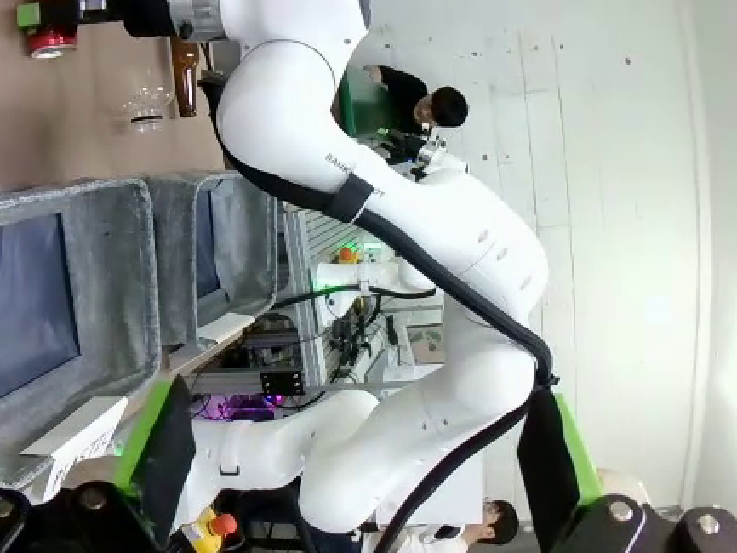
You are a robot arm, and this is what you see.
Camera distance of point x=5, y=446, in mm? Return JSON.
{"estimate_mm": 469}
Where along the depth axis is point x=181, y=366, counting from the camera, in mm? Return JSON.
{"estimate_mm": 793}
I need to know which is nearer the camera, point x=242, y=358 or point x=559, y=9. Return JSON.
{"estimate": "point x=242, y=358"}
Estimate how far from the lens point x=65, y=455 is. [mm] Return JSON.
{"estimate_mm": 486}
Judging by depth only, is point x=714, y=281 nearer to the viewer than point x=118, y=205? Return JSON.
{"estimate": false}
